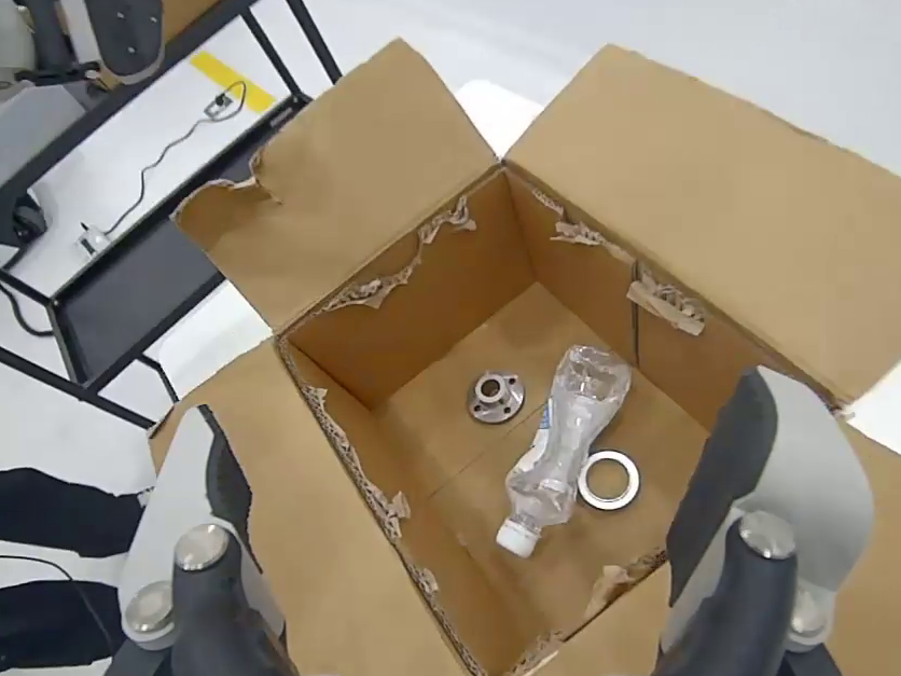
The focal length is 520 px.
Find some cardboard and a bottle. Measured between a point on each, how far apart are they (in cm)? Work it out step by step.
Cardboard: at (402, 263), depth ≈ 43.7 cm
Bottle: at (593, 377), depth ≈ 44.3 cm
Offset across the image ≈ 18.7 cm
Depth offset = 44.3 − 43.7 = 0.6 cm
Distance = √(offset across the image² + depth offset²) = √(18.7² + 0.6²) = 18.7 cm
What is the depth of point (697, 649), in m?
0.065
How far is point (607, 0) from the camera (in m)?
1.816
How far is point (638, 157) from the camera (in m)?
0.361
